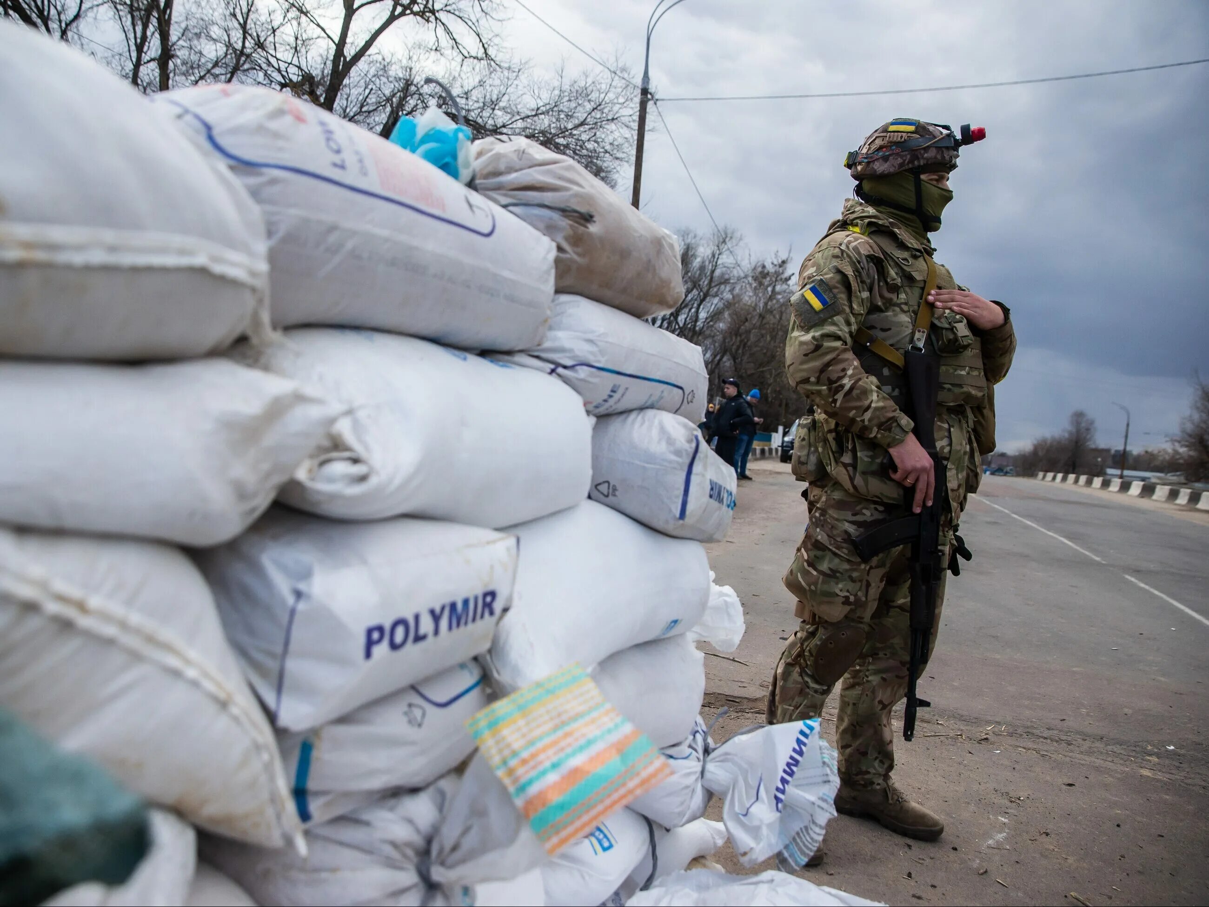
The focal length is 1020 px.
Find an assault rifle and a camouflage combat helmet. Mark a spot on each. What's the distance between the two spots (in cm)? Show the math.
Assault rifle: at (919, 524), depth ≈ 241.8 cm
Camouflage combat helmet: at (909, 148), depth ≈ 254.3 cm
Difference across the image ≈ 92.4 cm
Depth difference = 254.3 − 241.8 = 12.5 cm
Total distance = √(difference across the image² + depth difference²) = √(92.4² + 12.5²) = 93.2 cm
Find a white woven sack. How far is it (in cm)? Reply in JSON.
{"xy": [371, 226], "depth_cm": 150.6}
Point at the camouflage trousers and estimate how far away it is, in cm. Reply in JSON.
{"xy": [849, 633], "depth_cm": 245.7}
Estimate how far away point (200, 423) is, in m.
1.211
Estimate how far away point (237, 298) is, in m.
1.275
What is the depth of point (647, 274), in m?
2.129
